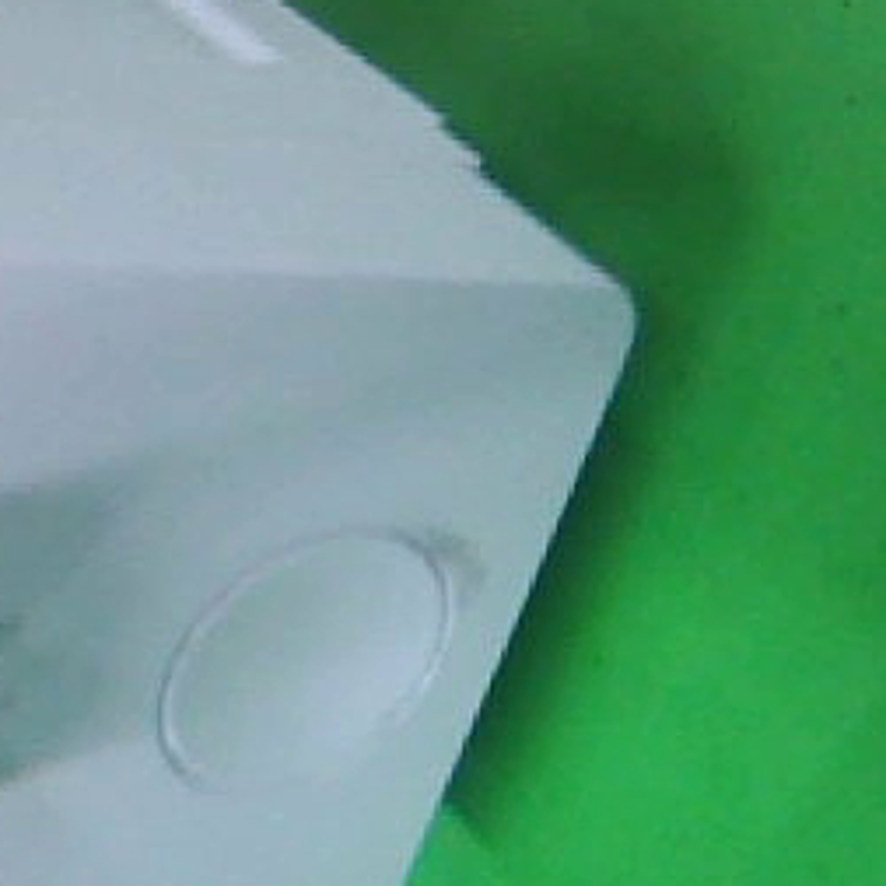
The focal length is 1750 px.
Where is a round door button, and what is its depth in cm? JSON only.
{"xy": [309, 646], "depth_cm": 17.9}
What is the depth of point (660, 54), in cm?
19.1
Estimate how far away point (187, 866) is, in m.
0.193
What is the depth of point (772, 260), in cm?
18.4
